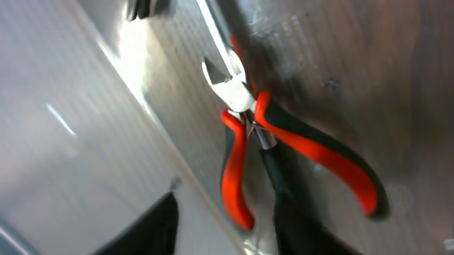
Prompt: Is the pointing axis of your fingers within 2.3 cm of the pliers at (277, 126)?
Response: No.

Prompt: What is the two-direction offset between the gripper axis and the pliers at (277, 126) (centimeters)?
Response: right: 2.4 and up: 2.7

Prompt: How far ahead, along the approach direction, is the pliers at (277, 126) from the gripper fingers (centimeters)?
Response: 2.4

